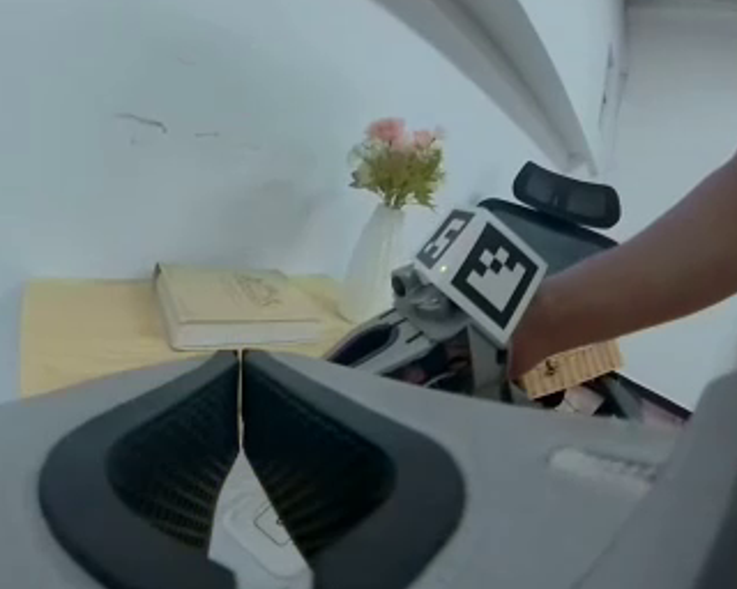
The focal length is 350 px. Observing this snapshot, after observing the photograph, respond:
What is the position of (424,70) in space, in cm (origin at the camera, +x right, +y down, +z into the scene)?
(16.8, -51.6, 74.2)

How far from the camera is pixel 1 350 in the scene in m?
0.348

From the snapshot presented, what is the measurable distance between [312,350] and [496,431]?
474mm

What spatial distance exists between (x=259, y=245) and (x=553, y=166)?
206.6 cm

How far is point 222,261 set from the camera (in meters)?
0.571

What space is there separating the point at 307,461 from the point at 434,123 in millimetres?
933

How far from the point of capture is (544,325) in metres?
0.278

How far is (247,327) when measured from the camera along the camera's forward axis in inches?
17.65

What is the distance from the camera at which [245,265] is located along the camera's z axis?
616 mm

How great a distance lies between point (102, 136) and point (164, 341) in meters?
0.285

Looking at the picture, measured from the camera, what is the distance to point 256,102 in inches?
18.24

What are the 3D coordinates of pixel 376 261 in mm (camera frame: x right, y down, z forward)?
(15, -55, 607)

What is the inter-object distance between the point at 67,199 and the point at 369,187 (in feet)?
1.518

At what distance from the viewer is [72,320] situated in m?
0.336

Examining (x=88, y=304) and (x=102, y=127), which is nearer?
(x=102, y=127)

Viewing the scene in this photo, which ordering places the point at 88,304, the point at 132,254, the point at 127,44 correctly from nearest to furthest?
the point at 127,44 → the point at 88,304 → the point at 132,254

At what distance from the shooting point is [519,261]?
250 mm

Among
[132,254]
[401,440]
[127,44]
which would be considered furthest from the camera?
[132,254]

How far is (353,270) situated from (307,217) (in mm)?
150

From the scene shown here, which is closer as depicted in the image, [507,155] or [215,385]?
[215,385]

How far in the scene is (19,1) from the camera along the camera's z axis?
15.3 centimetres

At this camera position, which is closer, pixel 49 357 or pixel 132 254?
pixel 49 357

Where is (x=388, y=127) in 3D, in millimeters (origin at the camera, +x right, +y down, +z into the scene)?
(39, -237, 477)
